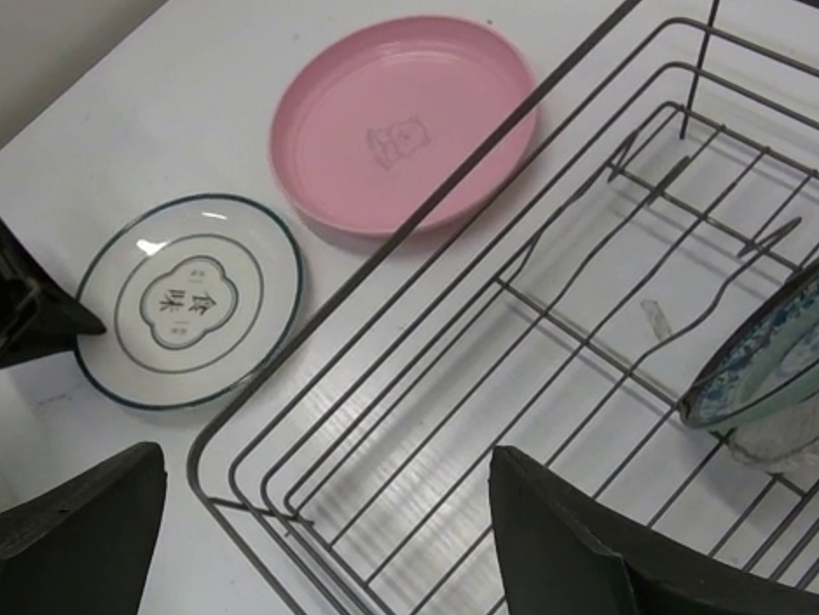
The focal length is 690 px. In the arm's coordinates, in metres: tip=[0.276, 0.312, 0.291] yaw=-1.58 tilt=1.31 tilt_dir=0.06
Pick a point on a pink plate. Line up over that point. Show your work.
Pink plate: pixel (395, 105)
Going straight down, the gripper lands at: (468, 600)
Gap right in the picture ≈ -0.030 m
Gap up in the picture ≈ 0.363 m
Picture right, in the arm's axes = (cos(yaw), sin(yaw)) = (cos(-1.58), sin(-1.58)) = (-0.009, -1.000)
Picture up, in the arm's axes = (-sin(yaw), cos(yaw)) = (1.000, -0.009)
Move = gap right · picture right + gap up · picture up = -0.030 · (-0.009, -1.000) + 0.363 · (1.000, -0.009) = (0.363, 0.027) m
New position = tip + move = (0.276, 0.312) + (0.363, 0.027) = (0.639, 0.339) m
Distance to move = √(0.363² + 0.027²) = 0.364 m
Lined up to begin with (within 0.02 m)? 0.364 ≥ 0.02, so no
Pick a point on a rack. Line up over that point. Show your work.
Rack: pixel (716, 151)
Going straight down, the gripper lands at: (468, 600)
Gap right in the picture ≈ 0.183 m
Gap up in the picture ≈ 0.280 m
Picture right, in the arm's axes = (cos(yaw), sin(yaw)) = (cos(-1.58), sin(-1.58)) = (-0.009, -1.000)
Picture up, in the arm's axes = (-sin(yaw), cos(yaw)) = (1.000, -0.009)
Move = gap right · picture right + gap up · picture up = 0.183 · (-0.009, -1.000) + 0.280 · (1.000, -0.009) = (0.278, -0.186) m
New position = tip + move = (0.276, 0.312) + (0.278, -0.186) = (0.554, 0.126) m
Distance to move = √(0.278² + (-0.186)²) = 0.334 m
Lined up to begin with (within 0.02 m)? 0.334 ≥ 0.02, so no
